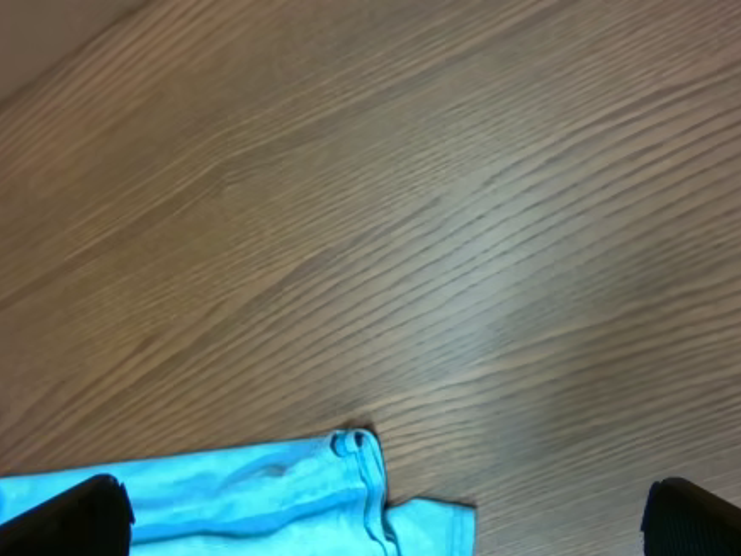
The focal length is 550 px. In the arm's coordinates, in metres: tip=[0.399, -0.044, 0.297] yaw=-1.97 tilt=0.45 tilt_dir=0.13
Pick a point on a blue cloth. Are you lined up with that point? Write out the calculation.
Blue cloth: pixel (267, 534)
Going straight down, the gripper lands at: (490, 336)
Offset right in the picture ~ -0.168 m
Offset up in the picture ~ -0.159 m
Picture right, in the arm's axes = (cos(yaw), sin(yaw)) = (cos(-1.97), sin(-1.97)) = (-0.389, -0.921)
Picture up, in the arm's axes = (-sin(yaw), cos(yaw)) = (0.921, -0.389)
Move = offset right * picture right + offset up * picture up = -0.168 * (-0.389, -0.921) + (-0.159) * (0.921, -0.389) = (-0.081, 0.217) m
New position = tip + move = (0.399, -0.044) + (-0.081, 0.217) = (0.318, 0.173) m
Distance to move = sqrt((-0.081)**2 + 0.217**2) = 0.232 m
Lined up (within 0.02 m)? 0.232 >= 0.02, so no
